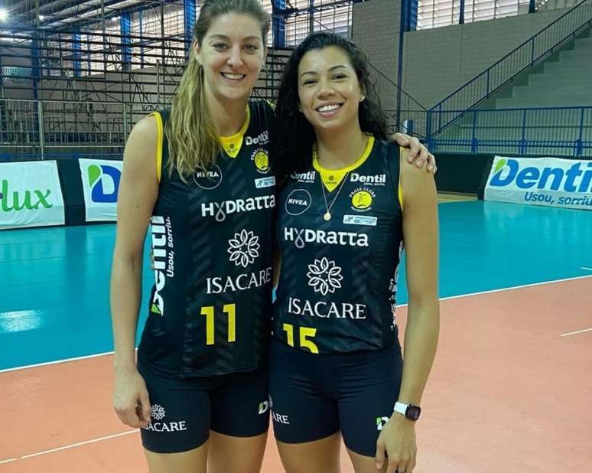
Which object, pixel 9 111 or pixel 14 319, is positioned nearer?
pixel 14 319

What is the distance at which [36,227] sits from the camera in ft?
36.2

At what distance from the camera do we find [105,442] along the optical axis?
11.5 ft

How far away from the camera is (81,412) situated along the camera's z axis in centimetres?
385

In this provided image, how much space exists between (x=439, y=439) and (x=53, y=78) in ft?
57.3

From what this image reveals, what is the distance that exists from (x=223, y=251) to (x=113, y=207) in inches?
400

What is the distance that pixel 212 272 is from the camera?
1.98m

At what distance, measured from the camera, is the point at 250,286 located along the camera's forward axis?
2.04m

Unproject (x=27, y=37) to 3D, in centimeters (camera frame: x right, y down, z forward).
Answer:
(-743, -550, 1769)

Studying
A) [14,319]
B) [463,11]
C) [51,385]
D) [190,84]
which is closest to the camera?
[190,84]

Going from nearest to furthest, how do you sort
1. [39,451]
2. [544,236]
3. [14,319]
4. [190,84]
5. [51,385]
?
[190,84], [39,451], [51,385], [14,319], [544,236]

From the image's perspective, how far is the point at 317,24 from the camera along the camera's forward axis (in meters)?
27.0

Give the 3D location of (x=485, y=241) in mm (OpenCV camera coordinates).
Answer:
(2987, 78, 10102)

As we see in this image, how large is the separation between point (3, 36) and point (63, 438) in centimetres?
1566

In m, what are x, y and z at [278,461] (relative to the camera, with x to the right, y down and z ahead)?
(-0.09, 1.18, 3.37)

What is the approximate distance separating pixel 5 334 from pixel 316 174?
434cm

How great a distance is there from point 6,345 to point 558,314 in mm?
4920

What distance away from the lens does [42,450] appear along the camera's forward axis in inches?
134

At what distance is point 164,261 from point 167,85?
19.4m

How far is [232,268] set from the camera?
199 cm

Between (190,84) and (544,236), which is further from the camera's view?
(544,236)

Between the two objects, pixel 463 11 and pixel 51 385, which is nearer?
pixel 51 385

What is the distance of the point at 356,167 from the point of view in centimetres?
203
